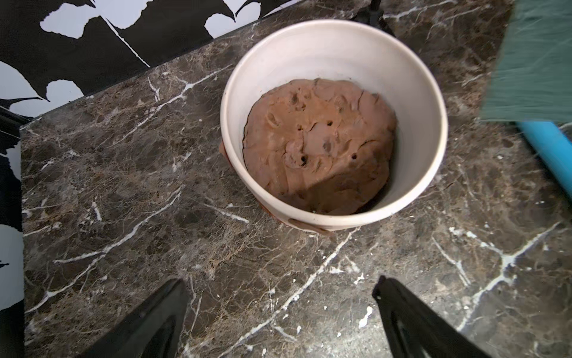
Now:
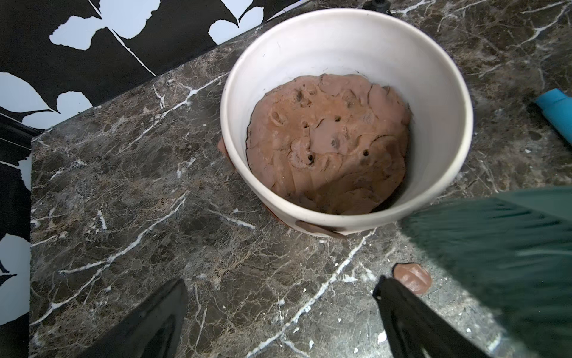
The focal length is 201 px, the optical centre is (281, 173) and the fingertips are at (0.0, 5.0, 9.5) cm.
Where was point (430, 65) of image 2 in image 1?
[413, 78]
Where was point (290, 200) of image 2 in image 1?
[283, 199]
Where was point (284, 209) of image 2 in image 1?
[278, 208]
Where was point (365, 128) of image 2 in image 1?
[354, 133]
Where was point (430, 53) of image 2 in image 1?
[413, 67]
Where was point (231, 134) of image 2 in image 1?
[230, 134]
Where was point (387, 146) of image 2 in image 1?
[373, 151]
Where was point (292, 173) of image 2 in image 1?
[286, 173]
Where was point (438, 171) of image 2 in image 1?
[417, 175]
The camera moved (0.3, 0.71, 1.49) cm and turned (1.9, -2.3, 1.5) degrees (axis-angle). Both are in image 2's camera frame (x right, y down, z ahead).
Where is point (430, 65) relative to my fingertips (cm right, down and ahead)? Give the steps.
Match in image 1: (413, 78)
Lens distortion: small
Without the rotation = (413, 78) rotated by (-1.9, 2.3, -1.5) degrees = (420, 80)
Shift in y = 80 - 65 = 15 px
Pixels from centre = 80 - 173 = -93 px
Depth = (focal length × move down - pixels from centre × move ahead) / shift = (201 × 0.71 - (-93) × 1.49) / 15 = (142.71 - (-138.57)) / 15 = 281.28 / 15 = 18.8 cm
Right of the camera ≈ 14.0 cm
Down from the camera ≈ -9.4 cm
From the fingertips = (right, down, depth) - fingertips = (14.0, -9.4, 18.8) - (0.0, 5.0, 9.5) = (14.0, -14.4, 9.3) cm
If I closed now, would that point be between the fingertips? no
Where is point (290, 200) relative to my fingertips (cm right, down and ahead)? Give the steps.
Match in image 1: (283, 199)
Lens distortion: small
Without the rotation = (283, 199) rotated by (-1.9, 2.3, -1.5) degrees = (292, 206)
Shift in y = 206 - 200 = 6 px, too small to triangulate
Depth by eye ≈ 21.3 cm
Right of the camera ≈ 1.0 cm
Down from the camera ≈ 2.7 cm
From the fingertips = (right, down, depth) - fingertips = (1.0, 2.7, 21.3) - (0.0, 5.0, 9.5) = (1.0, -2.3, 11.8) cm
If I closed now, would that point be between the fingertips? no
